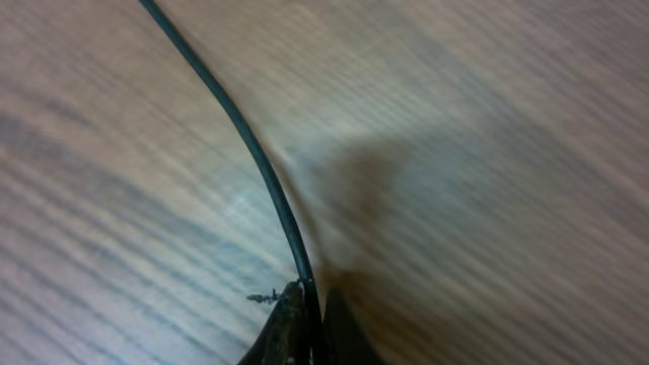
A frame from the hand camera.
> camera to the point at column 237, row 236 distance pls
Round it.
Its depth is about 12 cm.
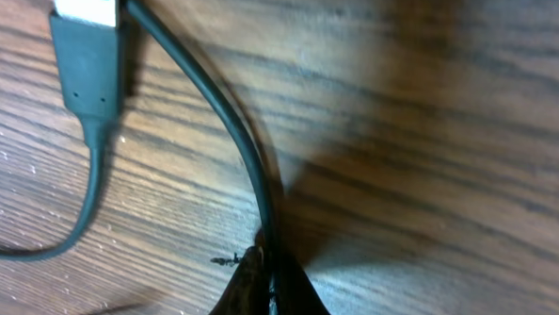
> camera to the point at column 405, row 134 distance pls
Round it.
Its depth is about 7 cm.
